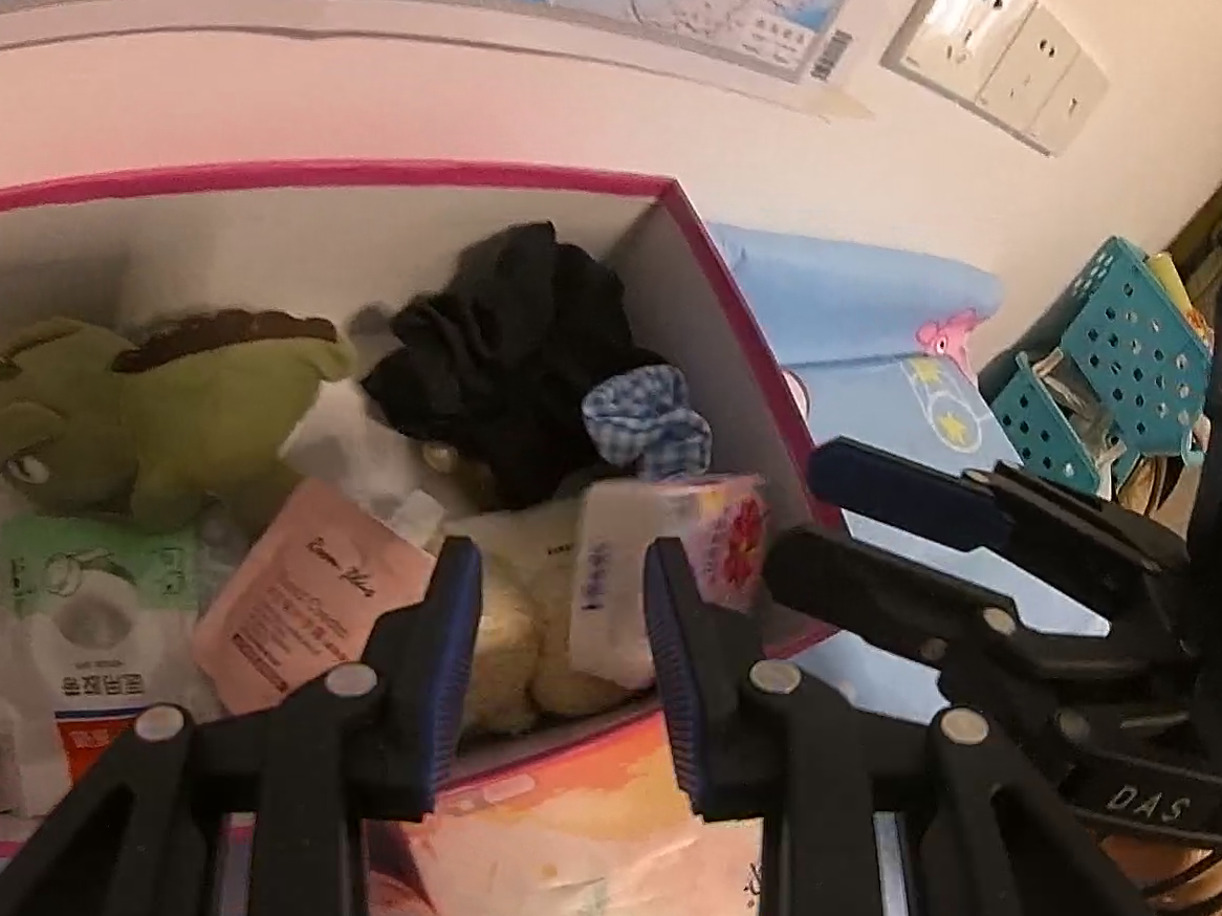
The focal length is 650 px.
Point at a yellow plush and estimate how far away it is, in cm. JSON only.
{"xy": [505, 638], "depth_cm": 17.1}
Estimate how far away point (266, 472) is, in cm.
18.0
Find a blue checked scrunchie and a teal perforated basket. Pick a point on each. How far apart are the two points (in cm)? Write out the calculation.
Blue checked scrunchie: at (647, 420), depth ≈ 21.1 cm
Teal perforated basket: at (1102, 377), depth ≈ 59.7 cm
Difference across the image ≈ 64.9 cm
Depth difference = 59.7 - 21.1 = 38.6 cm
Total distance = √(difference across the image² + depth difference²) = √(64.9² + 38.6²) = 75.5 cm
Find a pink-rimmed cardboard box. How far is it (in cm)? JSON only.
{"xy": [273, 171], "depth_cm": 17.2}
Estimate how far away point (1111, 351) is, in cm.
58.1
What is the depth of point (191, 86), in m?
0.174
